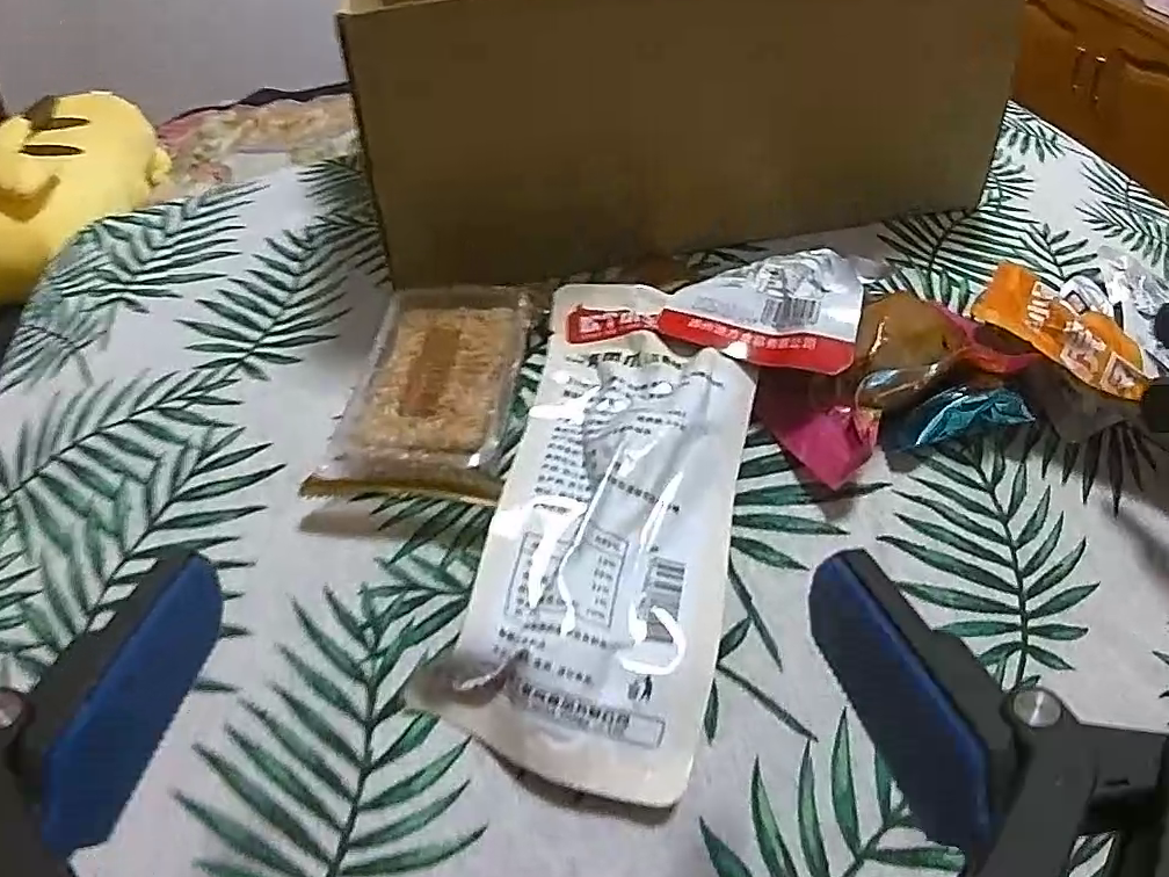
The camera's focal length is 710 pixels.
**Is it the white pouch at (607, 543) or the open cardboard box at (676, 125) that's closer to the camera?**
The white pouch.

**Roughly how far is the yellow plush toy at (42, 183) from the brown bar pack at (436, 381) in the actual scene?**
29.6 inches.

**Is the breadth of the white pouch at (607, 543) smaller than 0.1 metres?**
Yep.

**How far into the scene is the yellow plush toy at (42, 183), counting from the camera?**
27.7 inches.

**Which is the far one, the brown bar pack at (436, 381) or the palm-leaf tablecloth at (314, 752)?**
The brown bar pack.

